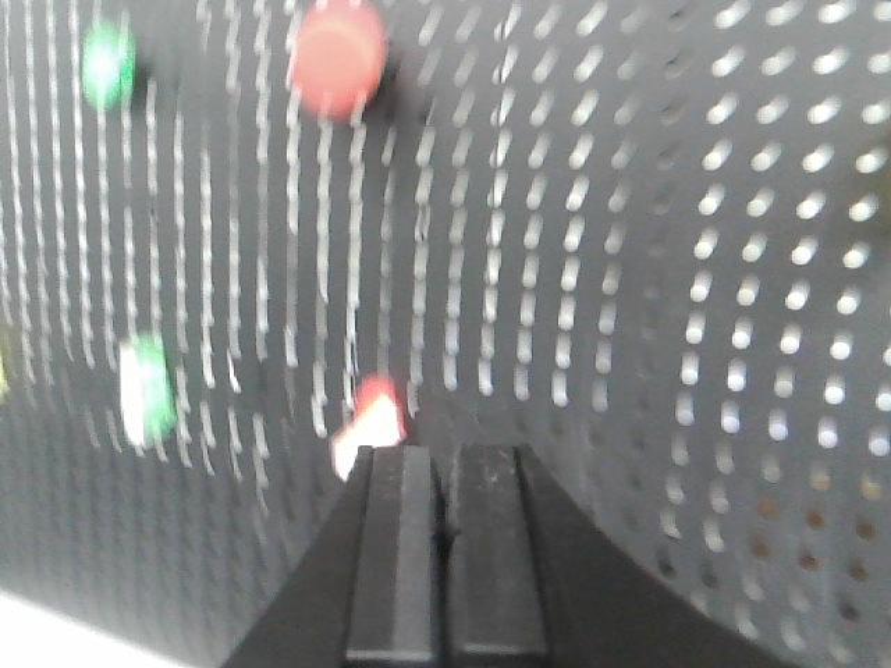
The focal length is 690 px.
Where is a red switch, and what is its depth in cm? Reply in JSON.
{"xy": [338, 63], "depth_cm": 26.9}
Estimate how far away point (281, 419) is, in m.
0.332
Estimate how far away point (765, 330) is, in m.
0.250
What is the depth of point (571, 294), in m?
0.273
